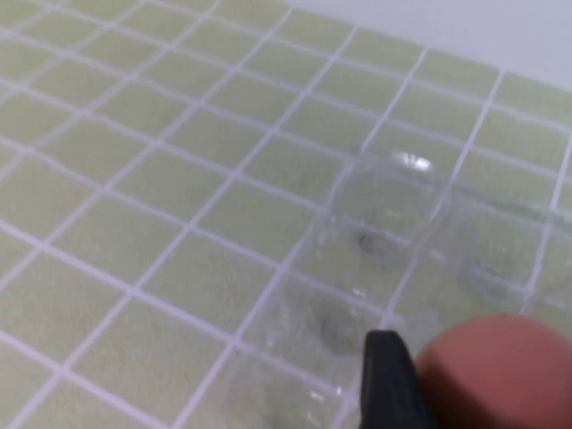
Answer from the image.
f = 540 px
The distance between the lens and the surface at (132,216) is 25.0 cm.
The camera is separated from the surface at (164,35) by 34.1 cm.
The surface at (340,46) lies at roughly 34.3 cm from the camera.
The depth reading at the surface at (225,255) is 23.8 cm.
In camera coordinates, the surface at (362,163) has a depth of 27.9 cm.
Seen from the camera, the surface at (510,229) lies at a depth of 25.6 cm.
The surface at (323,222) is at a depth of 25.2 cm.
